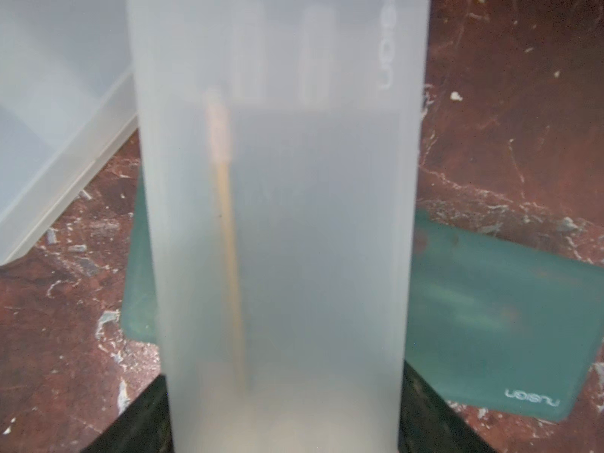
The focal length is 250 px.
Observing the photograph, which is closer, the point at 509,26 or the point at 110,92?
the point at 110,92

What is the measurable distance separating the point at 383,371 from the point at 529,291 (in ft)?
0.269

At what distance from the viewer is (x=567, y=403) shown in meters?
0.122

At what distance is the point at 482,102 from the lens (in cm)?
12.3

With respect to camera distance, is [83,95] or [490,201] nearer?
[83,95]

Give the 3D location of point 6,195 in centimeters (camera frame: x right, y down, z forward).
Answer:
(-10.7, -1.0, 8.5)

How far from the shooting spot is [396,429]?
7.8 cm

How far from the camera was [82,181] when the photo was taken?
0.104 metres

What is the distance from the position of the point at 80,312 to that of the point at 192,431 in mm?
91

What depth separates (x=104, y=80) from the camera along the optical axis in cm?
8.2

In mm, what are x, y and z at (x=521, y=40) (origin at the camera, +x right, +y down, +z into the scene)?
(100, -79, 121)

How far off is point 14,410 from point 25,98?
0.461ft

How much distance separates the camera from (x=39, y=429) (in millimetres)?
122

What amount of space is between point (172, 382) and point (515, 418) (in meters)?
0.194

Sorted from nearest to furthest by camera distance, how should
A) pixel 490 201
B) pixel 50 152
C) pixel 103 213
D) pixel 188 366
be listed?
pixel 188 366, pixel 50 152, pixel 103 213, pixel 490 201

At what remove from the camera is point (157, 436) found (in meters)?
0.069

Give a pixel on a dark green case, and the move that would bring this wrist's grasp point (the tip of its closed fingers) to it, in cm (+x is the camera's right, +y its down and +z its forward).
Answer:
(499, 314), offset (8.8, -1.5, 1.7)

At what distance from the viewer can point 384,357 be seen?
7.3 centimetres

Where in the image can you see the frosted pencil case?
(275, 234)
